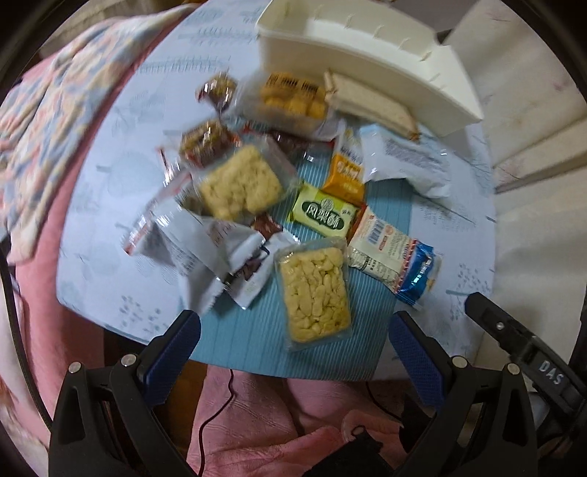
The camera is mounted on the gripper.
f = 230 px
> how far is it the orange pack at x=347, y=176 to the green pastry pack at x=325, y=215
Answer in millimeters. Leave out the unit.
46
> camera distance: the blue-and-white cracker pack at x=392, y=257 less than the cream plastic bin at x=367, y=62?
no
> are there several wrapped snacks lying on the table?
yes, there are several wrapped snacks spread out on the table.
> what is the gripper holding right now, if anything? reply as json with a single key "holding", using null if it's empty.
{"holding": null}
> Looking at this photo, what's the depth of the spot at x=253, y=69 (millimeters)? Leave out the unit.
220
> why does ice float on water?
ice floats because it's less dense than liquid water.
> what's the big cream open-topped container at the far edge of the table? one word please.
bin
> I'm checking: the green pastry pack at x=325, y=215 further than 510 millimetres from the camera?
no
